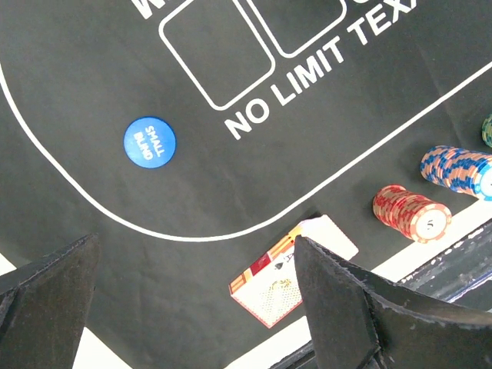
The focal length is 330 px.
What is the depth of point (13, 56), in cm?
28.3
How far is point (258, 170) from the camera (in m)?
0.335
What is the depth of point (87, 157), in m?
0.315
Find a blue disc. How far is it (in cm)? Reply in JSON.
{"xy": [148, 138], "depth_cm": 31.2}
